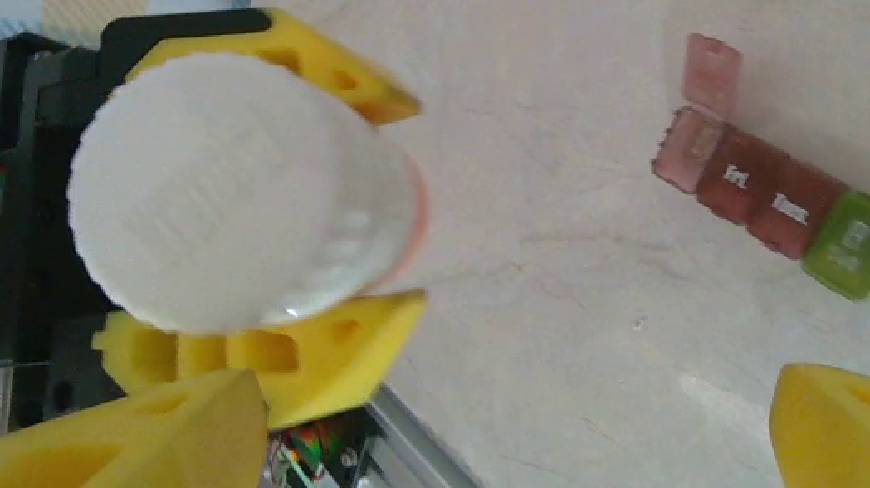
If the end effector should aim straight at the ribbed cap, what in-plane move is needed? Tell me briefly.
Adjust 4.1 centimetres left and 2.7 centimetres up.
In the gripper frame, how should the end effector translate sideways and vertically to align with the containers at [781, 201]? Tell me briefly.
Move 12.1 centimetres right and 7.3 centimetres down.
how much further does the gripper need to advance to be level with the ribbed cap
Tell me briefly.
1.4 centimetres forward.
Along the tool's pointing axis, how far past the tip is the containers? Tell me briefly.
Still 18.3 centimetres.
